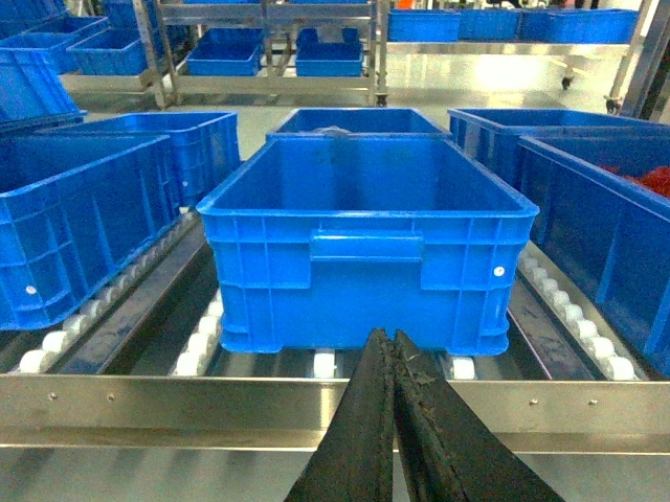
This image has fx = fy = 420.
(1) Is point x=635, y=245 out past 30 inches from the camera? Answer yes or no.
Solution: No.
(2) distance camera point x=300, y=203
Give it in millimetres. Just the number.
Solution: 802
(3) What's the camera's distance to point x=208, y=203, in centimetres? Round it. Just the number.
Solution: 41
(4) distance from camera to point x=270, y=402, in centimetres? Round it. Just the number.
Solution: 40
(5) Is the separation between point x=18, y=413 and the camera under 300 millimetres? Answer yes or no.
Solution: No.
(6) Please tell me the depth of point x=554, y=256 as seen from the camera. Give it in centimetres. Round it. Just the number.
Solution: 67
